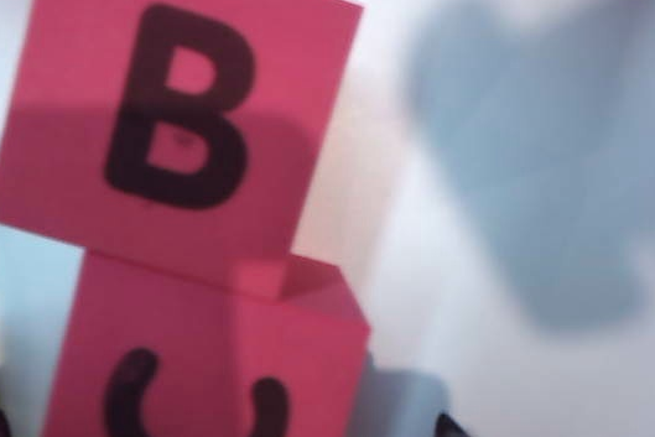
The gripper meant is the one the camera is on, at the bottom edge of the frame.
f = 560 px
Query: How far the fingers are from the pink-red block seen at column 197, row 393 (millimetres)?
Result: 7 millimetres.
